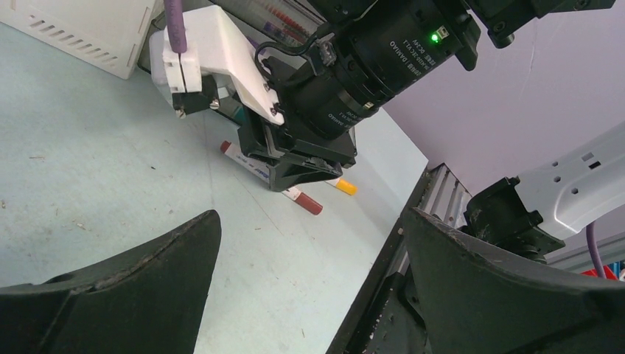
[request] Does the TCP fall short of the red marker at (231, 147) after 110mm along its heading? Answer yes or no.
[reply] Yes.
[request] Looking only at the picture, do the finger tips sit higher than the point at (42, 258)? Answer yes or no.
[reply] Yes.
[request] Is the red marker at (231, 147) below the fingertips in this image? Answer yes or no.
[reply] No.
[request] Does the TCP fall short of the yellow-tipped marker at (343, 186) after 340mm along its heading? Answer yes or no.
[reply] No.
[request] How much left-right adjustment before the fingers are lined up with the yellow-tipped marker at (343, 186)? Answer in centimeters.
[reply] Right 4cm.
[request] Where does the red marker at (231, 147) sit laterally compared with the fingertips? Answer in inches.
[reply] Left 3in.
